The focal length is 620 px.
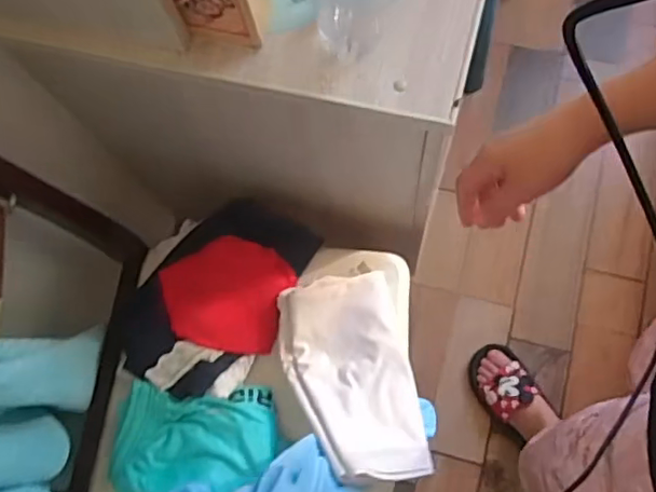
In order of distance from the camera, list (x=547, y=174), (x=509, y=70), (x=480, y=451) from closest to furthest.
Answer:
(x=547, y=174) < (x=480, y=451) < (x=509, y=70)

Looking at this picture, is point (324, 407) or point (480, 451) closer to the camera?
point (324, 407)

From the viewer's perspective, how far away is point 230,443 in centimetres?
75.3

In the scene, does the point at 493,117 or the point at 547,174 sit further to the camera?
the point at 493,117

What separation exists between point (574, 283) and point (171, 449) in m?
0.84

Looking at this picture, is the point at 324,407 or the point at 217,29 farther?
the point at 324,407

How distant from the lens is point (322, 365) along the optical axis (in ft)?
2.63

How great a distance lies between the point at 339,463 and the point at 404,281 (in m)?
0.27

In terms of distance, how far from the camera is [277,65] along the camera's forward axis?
22.37 inches

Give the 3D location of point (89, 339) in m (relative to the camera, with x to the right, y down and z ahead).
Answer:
(-0.303, 0.119, 0.791)

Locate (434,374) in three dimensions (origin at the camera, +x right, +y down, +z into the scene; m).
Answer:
(0.208, 0.253, 1.222)

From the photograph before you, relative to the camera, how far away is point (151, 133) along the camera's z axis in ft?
2.95

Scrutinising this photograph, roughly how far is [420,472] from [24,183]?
556 mm

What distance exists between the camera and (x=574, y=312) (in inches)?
48.02

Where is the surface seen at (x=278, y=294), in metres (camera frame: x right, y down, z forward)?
(-0.065, 0.064, 0.831)

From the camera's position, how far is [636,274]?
1233 mm

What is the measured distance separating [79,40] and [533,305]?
964mm

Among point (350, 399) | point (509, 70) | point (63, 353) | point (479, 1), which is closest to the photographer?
point (479, 1)

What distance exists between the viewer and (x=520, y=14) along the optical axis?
137.4 centimetres

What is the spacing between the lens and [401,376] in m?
0.81

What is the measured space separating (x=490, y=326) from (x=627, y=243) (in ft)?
1.04

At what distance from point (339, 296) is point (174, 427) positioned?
0.26 metres

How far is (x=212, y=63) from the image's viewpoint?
0.59 meters
